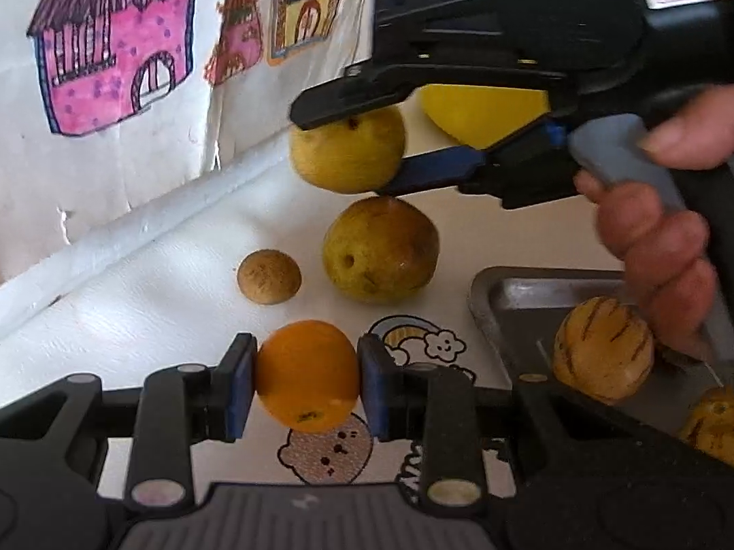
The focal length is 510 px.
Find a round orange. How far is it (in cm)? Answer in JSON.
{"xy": [307, 376], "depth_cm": 13.6}
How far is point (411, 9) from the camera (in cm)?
14.6
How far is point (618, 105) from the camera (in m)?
0.150
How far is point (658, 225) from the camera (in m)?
0.125
